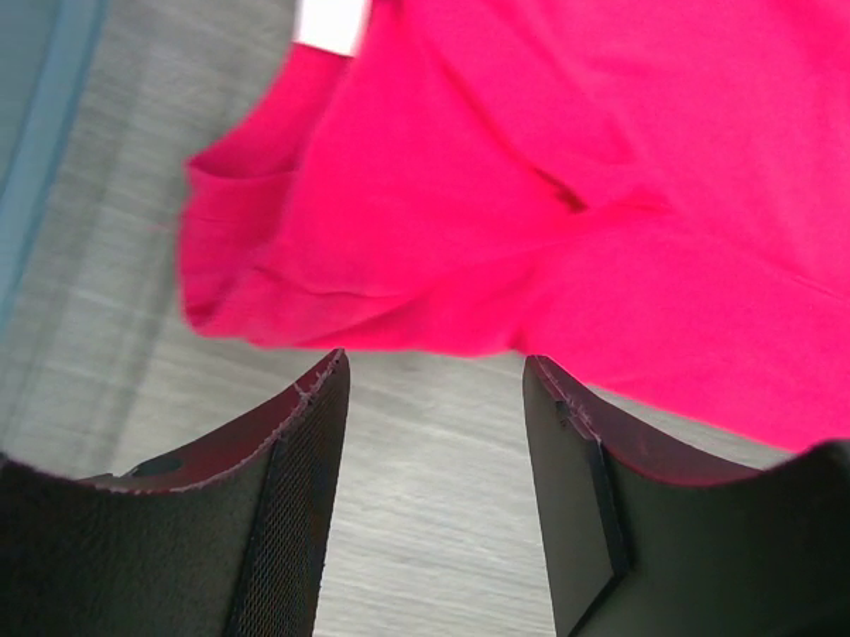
(1) Which direction, right or left, gets the pink cloth @ 623,170 over to the white label @ 331,12?
(A) right
(B) left
Solution: (B) left
(2) Picture-wise, does getting the pink cloth @ 623,170 to the white label @ 331,12 require moving it down or up?
(A) down
(B) up
Solution: (B) up
